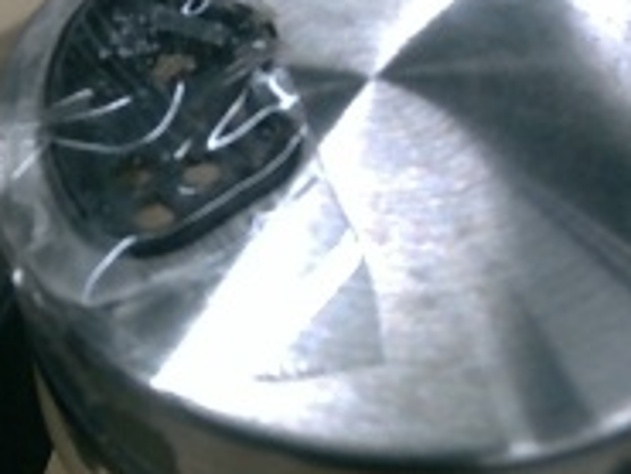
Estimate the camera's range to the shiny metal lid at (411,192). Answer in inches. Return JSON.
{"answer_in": 2.6}
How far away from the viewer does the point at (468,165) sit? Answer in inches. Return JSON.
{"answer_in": 2.7}
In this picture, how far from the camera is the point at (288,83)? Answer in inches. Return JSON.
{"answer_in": 2.8}
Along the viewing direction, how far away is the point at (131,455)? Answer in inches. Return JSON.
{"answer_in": 2.5}
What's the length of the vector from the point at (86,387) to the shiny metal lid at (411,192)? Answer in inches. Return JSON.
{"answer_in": 1.3}
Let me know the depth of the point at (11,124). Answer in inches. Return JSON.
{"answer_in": 2.6}
